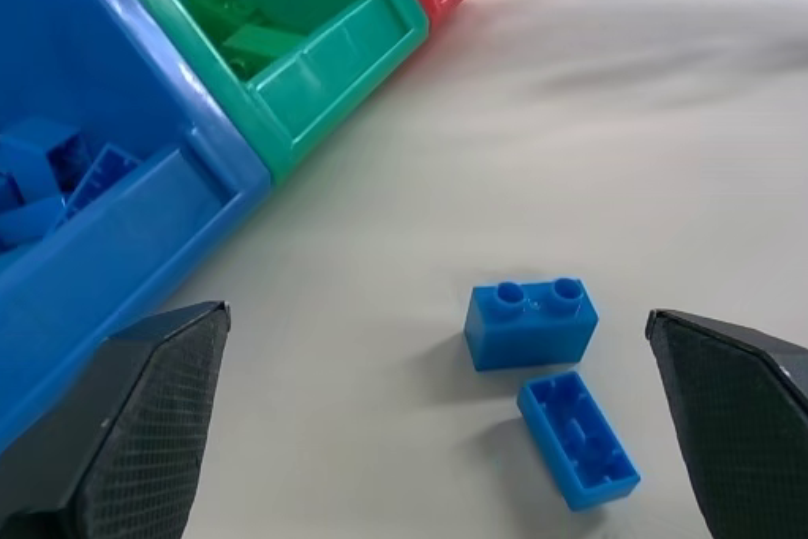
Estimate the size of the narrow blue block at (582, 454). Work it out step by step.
Actual size ≈ 3.5 cm
Edge pixels: (538, 380), (609, 499)
Apparent size = √((609 − 538)² + (499 − 380)²) = 139 px
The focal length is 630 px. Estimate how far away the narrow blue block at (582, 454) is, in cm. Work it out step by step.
Distance = focal length × actual size ÷ apparent size = 630 × 3.5 ÷ 139 = 15.9 cm
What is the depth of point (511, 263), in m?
0.216
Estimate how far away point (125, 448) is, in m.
0.064
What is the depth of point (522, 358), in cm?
18.5
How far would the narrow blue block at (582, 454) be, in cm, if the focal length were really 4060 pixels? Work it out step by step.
Distance = focal length × actual size ÷ apparent size = 4060 × 3.5 ÷ 139 = 102.2 cm
